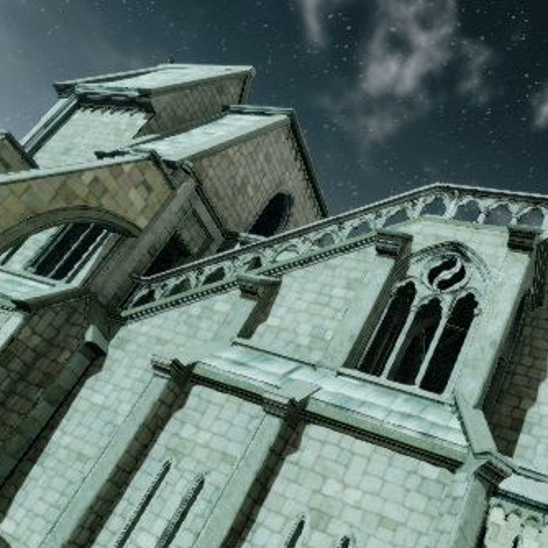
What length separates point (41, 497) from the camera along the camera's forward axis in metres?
13.1

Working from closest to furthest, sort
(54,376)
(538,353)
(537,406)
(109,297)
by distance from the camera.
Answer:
(537,406)
(538,353)
(54,376)
(109,297)

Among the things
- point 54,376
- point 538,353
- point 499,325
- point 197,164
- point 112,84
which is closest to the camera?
point 499,325

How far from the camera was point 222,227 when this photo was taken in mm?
20465

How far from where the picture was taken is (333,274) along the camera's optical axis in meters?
14.6

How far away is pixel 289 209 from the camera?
81.0 feet

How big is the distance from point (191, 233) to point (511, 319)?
38.1 ft

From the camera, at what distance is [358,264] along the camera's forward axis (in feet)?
47.7

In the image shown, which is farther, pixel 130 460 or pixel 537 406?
pixel 537 406

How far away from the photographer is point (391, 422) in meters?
9.85

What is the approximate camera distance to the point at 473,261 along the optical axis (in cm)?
1321

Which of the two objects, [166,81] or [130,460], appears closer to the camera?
[130,460]

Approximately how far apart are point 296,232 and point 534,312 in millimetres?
7377

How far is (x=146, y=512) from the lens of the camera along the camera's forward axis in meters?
10.7

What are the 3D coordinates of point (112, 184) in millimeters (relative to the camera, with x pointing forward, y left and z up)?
(16463, 4469, 2373)

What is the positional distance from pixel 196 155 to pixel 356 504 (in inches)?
525

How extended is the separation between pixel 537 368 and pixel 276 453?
310 inches

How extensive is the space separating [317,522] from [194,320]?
747 centimetres

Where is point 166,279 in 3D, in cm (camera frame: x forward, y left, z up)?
(1666, 314, -30)

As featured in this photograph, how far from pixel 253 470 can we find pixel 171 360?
3.38 metres

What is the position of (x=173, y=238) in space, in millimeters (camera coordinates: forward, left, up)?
(19079, 3316, 1045)

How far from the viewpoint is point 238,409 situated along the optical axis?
38.0 feet
